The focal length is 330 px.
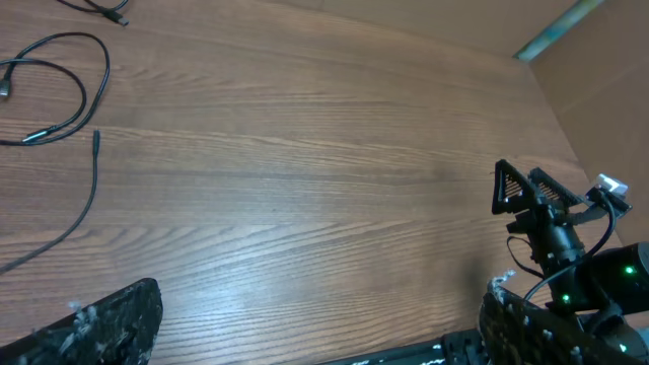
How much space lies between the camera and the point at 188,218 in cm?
47.8

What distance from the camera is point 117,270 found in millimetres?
419

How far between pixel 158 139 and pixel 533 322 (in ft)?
1.789

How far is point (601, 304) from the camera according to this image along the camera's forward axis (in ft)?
1.287

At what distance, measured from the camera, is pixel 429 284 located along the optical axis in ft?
1.905

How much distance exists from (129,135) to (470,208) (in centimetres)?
64.9

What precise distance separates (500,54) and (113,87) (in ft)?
3.481

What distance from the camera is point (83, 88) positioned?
50.1 centimetres

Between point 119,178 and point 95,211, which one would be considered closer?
point 95,211

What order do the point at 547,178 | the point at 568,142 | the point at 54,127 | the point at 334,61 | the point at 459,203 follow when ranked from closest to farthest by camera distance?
the point at 54,127, the point at 547,178, the point at 459,203, the point at 334,61, the point at 568,142

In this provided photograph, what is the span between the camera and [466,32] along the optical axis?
36.79 inches

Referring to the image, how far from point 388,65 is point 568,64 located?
591 millimetres

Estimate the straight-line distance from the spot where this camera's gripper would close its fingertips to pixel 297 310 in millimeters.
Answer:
416

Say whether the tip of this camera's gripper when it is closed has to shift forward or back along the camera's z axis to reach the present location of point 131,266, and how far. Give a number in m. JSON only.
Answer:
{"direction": "forward", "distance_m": 0.331}

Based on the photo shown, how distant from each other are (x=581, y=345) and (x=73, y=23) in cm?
73.4

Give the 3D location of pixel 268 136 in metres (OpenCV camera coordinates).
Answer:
(-0.102, -0.083, 0.588)

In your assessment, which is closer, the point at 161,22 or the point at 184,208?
the point at 184,208

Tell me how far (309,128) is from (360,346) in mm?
385

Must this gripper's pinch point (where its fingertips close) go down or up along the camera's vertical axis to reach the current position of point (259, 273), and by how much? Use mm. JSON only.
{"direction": "down", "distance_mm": 99}

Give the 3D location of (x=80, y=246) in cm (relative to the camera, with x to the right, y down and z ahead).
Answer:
(-31.2, 8.1, 41.5)

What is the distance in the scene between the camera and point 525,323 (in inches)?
2.95

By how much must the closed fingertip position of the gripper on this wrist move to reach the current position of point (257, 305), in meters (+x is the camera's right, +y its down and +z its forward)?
(-0.095, 0.139, 0.367)

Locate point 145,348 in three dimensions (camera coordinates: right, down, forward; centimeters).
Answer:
(-4.8, 4.4, 8.8)

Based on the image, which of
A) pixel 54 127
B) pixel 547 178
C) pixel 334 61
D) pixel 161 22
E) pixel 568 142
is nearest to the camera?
pixel 54 127

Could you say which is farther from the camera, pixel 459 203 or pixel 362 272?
pixel 459 203

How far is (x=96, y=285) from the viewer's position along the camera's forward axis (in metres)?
0.404

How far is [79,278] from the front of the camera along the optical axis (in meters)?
0.401
